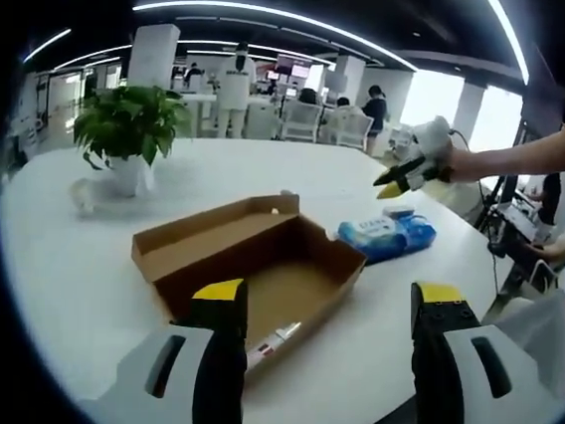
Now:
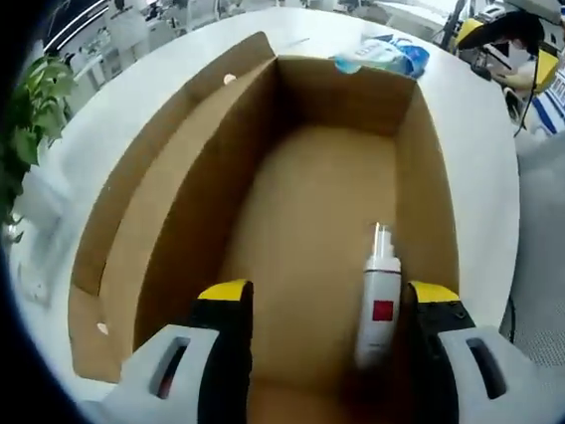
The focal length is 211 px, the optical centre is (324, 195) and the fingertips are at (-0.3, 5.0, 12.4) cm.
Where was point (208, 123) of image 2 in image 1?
[246, 234]
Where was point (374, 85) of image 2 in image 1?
[343, 253]
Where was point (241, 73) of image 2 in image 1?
[281, 211]
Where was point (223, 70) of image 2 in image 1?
[273, 204]
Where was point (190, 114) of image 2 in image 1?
[240, 219]
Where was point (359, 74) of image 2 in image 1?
[336, 244]
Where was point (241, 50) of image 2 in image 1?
[284, 199]
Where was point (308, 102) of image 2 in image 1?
[308, 247]
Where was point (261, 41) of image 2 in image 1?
[295, 200]
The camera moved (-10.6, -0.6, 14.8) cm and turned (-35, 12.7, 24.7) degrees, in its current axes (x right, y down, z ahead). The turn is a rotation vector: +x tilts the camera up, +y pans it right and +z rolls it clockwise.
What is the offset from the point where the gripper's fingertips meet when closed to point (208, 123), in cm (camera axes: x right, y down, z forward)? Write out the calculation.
Match in image 1: (246, 234)
Lens distortion: too large to triangulate
Depth by eye: about 14.1 cm
Right of the camera: about -9.1 cm
Down from the camera: about -5.6 cm
Offset = (right, down, depth) - fingertips = (-9.1, -5.6, 14.1) - (-0.3, 5.0, 12.4) = (-8.8, -10.6, 1.7) cm
Between the fingers? no
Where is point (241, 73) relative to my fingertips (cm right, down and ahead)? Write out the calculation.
Match in image 1: (281, 211)
Lens distortion: too large to triangulate
Depth by eye: about 20.4 cm
Right of the camera: about -9.8 cm
Down from the camera: about -14.3 cm
Offset = (right, down, depth) - fingertips = (-9.8, -14.3, 20.4) - (-0.3, 5.0, 12.4) = (-9.5, -19.3, 8.0) cm
Between the fingers? no
